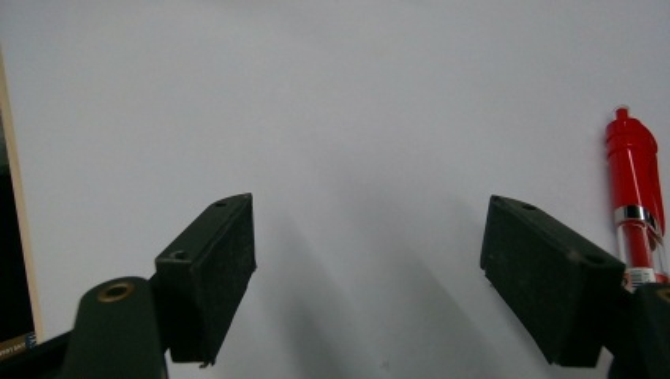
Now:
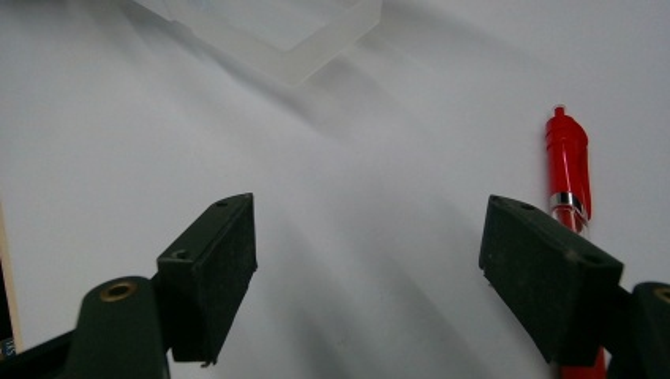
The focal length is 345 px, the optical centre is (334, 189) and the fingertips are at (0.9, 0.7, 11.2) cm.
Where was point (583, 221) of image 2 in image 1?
[657, 239]
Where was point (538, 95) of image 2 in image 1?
[595, 95]
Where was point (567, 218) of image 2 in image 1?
[637, 234]
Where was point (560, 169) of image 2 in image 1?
[626, 179]
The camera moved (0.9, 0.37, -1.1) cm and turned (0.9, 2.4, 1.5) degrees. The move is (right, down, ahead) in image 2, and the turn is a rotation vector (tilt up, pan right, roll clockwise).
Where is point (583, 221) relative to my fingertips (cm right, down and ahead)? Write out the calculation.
Same point in image 1: (657, 239)
Lens distortion: small
With the camera's turn undone = (657, 239) rotated by (-0.9, -2.4, -1.5) degrees = (633, 235)
Parallax in x = 633 − 583 = 50 px
Pixels from centre = 633 − 334 = 299 px
Depth = (focal length × move right − pixels from centre × move ahead) ÷ parallax = (345 × 0.9 − 299 × (-1.1)) ÷ 50 = (310.5 − (-328.9)) ÷ 50 = 639.4 ÷ 50 = 12.8 cm
Right of the camera ≈ 9.4 cm
Down from the camera ≈ 1.2 cm
Offset = (right, down, depth) − fingertips = (9.4, 1.2, 12.8) − (0.9, 0.7, 11.2) = (8.5, 0.5, 1.6) cm
Between the fingers? no
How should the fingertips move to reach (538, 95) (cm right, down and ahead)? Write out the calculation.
Same point in image 1: (595, 95)
Lens distortion: small
With the camera's turn undone = (595, 95) rotated by (-0.9, -2.4, -1.5) degrees = (570, 97)
Parallax in x = 570 − 538 = 32 px
Pixels from centre = 570 − 334 = 236 px
Depth = (focal length × move right − pixels from centre × move ahead) ÷ parallax = (345 × 0.9 − 236 × (-1.1)) ÷ 32 = (310.5 − (-259.6)) ÷ 32 = 570.1 ÷ 32 = 17.8 cm
Right of the camera = (x − centre x) × depth ÷ focal length = (538 − 334) × 17.8 ÷ 345 = 10.5 cm
Down from the camera = (y − centre y) × depth ÷ focal length = (95 − 189) × 17.8 ÷ 345 = -4.8 cm
Offset = (right, down, depth) − fingertips = (10.5, -4.8, 17.8) − (0.9, 0.7, 11.2) = (9.6, -5.5, 6.6) cm
Between the fingers? no
